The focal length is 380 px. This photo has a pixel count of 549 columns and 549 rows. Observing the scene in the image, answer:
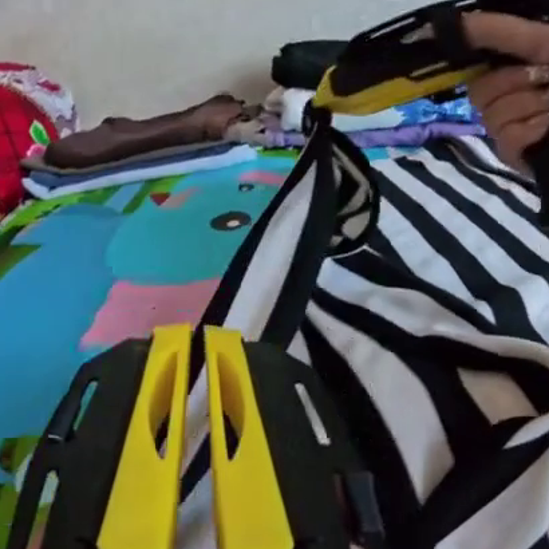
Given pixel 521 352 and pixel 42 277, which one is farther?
pixel 42 277

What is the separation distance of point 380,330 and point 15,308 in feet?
1.349

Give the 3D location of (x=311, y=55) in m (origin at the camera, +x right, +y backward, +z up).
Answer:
(0.097, -0.782, 0.487)

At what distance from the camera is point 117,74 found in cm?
104.4

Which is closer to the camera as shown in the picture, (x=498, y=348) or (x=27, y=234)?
(x=498, y=348)

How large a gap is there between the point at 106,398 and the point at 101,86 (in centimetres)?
127.1

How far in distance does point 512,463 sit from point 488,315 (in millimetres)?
150

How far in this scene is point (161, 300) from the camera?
15.51 inches

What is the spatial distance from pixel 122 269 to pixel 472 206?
0.489 metres

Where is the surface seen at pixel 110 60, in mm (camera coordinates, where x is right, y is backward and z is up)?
(-479, -1017, 687)

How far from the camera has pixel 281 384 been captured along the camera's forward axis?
0.311ft

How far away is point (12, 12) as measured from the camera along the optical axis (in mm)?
866

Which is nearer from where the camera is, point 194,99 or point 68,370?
point 68,370

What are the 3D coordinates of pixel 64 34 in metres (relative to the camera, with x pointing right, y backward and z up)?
(-0.610, -0.943, 0.783)

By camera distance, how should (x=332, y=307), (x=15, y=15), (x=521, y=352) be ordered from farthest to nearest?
(x=15, y=15), (x=332, y=307), (x=521, y=352)

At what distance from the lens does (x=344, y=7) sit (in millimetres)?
975

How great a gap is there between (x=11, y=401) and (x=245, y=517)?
1.062 ft

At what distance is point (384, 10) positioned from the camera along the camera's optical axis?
0.977m

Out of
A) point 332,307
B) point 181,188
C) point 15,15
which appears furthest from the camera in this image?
point 15,15

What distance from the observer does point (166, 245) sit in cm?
49.5

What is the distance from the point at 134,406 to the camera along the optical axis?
8.2 centimetres

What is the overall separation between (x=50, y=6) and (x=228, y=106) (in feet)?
2.380

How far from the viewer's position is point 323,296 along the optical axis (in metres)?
0.358
